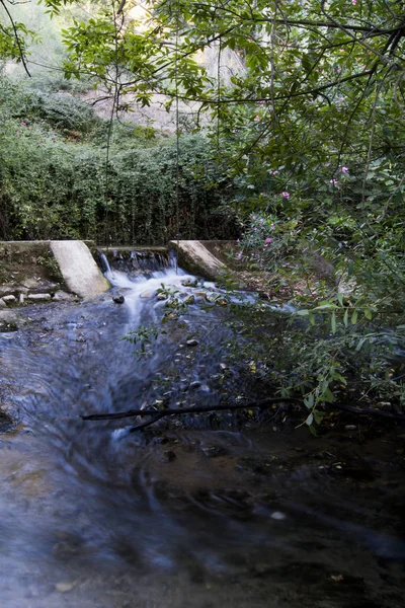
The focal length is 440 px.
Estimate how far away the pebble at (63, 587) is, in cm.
187.2
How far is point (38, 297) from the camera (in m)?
6.480
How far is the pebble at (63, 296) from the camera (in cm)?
663.3
